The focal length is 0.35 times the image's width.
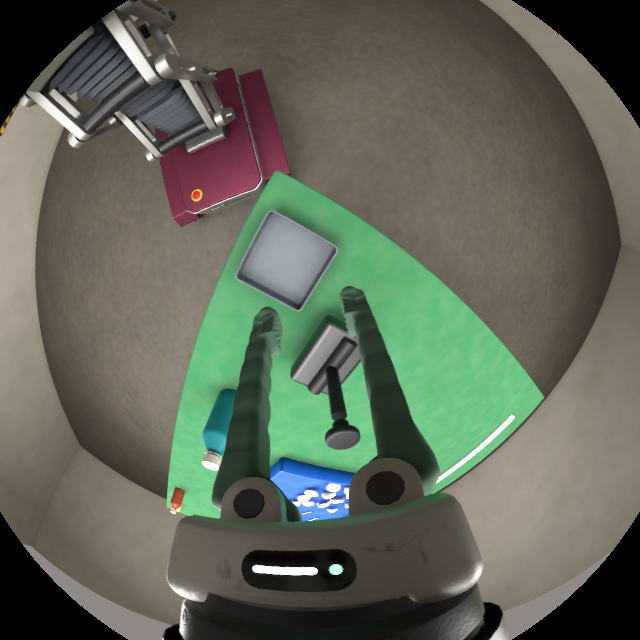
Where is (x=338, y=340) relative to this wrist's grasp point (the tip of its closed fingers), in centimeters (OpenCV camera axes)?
(3.6, 3.7, 16.7)

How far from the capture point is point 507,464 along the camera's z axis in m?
1.947

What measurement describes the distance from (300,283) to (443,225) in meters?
1.038

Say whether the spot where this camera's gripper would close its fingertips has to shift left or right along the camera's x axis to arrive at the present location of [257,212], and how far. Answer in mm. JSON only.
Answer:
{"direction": "left", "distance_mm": 90}

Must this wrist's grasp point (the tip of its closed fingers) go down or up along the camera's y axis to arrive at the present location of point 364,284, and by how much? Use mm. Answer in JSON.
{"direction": "up", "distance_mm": 54}

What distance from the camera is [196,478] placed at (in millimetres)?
658

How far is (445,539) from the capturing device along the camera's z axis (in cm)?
1.8

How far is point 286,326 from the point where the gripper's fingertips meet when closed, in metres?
0.230

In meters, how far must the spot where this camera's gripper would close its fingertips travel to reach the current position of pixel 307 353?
0.188

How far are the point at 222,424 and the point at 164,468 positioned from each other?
2923 millimetres

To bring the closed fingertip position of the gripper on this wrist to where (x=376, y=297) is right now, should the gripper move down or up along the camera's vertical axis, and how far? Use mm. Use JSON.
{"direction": "up", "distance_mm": 33}

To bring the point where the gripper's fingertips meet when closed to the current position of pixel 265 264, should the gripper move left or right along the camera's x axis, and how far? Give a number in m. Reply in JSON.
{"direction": "left", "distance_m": 0.079}

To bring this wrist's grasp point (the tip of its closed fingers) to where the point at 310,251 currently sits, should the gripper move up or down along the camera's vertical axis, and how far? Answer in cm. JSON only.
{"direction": "up", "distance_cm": 10.1}

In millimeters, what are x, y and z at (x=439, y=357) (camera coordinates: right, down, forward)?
(267, 84, 449)

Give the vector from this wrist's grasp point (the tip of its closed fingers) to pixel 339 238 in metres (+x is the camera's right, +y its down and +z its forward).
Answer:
(0.038, -0.123, 0.165)

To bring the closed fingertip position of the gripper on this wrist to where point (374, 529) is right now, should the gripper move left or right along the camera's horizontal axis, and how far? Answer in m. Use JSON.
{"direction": "right", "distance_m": 0.016}

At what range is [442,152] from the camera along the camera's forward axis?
0.825 metres

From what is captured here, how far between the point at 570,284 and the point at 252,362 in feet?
8.939

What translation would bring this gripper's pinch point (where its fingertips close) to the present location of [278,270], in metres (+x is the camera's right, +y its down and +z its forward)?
(-0.059, -0.073, 0.176)

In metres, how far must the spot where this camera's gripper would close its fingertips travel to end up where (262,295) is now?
0.219
